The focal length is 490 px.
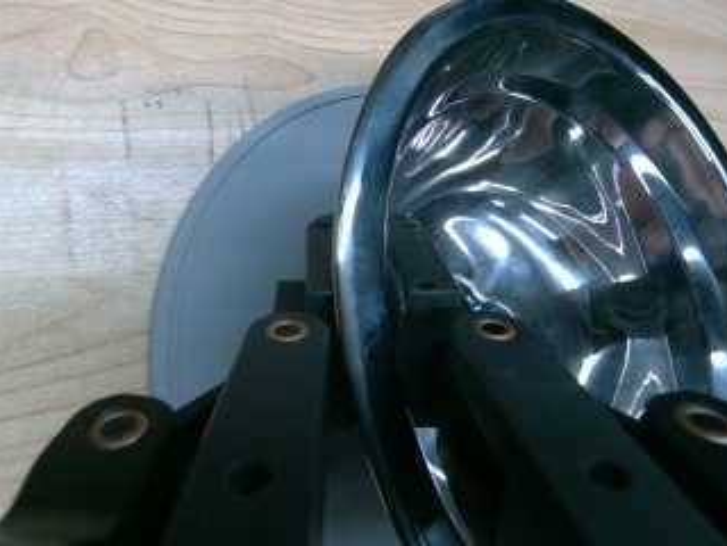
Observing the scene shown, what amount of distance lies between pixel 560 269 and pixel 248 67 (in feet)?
0.349

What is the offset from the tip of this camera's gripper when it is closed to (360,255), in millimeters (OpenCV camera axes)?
(2, 2, -26)

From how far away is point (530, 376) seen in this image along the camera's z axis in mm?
68

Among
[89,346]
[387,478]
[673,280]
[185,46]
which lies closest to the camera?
[387,478]

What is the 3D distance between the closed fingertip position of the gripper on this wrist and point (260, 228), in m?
0.028

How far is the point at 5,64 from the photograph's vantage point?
106mm

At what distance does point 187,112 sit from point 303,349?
81 mm

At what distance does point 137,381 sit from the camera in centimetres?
10.4

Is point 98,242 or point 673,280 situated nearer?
point 98,242

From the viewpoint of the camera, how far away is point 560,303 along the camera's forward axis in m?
0.146

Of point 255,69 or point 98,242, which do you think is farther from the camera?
point 255,69

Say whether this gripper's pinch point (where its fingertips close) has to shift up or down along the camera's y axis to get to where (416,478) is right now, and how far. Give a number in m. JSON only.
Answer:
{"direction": "down", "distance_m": 0.035}

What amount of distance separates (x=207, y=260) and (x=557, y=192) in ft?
0.341

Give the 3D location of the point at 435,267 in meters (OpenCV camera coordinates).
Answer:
(0.013, -0.001, 0.090)

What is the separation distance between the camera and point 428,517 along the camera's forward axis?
73mm

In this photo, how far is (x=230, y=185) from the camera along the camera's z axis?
0.121 metres

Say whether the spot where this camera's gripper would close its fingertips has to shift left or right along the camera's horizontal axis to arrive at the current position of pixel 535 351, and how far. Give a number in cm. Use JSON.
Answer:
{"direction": "right", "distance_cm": 2.7}

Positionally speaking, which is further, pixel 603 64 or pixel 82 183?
pixel 603 64

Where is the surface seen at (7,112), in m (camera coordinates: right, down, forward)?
(-0.079, -0.036, 0.104)

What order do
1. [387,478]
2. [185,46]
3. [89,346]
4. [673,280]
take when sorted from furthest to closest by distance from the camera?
[673,280], [185,46], [89,346], [387,478]

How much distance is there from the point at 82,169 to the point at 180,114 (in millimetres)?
28

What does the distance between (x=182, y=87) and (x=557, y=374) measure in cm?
11.0

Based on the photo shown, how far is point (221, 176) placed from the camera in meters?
0.120

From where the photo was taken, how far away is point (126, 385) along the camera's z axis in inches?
4.04

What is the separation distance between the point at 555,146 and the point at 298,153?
75 millimetres

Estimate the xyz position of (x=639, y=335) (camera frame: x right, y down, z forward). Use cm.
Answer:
(8.1, 1.8, 15.0)

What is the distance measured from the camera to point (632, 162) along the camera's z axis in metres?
0.150
